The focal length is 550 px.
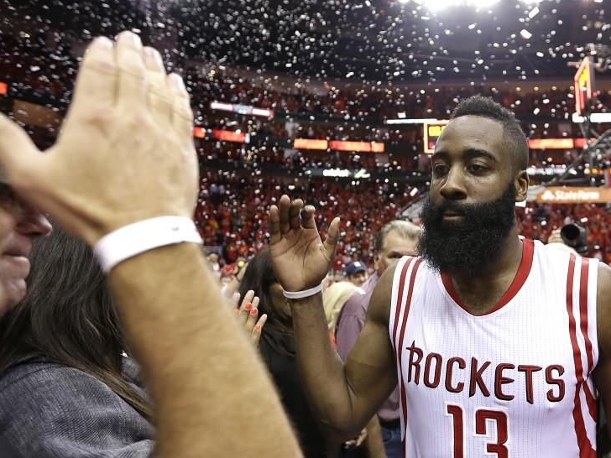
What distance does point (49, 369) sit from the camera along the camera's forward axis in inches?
49.2

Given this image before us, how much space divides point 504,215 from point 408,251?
2.24 meters

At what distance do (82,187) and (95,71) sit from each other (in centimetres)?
13

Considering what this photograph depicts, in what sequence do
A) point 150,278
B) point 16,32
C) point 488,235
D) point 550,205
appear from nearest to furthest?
point 150,278, point 488,235, point 16,32, point 550,205

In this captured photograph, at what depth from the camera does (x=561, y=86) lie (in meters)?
25.1

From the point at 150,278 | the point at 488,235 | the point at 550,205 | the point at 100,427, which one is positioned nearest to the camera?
the point at 150,278

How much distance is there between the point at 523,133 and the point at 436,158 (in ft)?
1.32

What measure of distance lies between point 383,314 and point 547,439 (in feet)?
2.19

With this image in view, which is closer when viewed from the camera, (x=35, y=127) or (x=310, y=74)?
(x=35, y=127)

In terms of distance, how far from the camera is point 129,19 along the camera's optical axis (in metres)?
18.9

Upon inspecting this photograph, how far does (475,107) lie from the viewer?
6.96ft

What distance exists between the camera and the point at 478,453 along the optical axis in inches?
69.1

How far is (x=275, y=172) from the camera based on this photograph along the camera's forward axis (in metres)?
25.3

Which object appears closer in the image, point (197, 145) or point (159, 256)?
point (159, 256)

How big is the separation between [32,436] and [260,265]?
5.93ft

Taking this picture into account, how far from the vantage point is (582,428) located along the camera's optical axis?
5.79ft

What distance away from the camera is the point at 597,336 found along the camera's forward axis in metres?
1.76

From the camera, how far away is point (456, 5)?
70.7 ft

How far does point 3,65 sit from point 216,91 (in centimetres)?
935

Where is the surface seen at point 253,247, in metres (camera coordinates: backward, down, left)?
(-20.56, 0.67, 1.92)

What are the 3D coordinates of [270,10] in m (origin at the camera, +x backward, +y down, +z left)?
(-20.80, -8.33, 1.33)

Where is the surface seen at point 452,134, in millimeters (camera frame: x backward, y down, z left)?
(-2056, -355, -553)

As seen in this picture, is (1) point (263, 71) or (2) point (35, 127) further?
(1) point (263, 71)
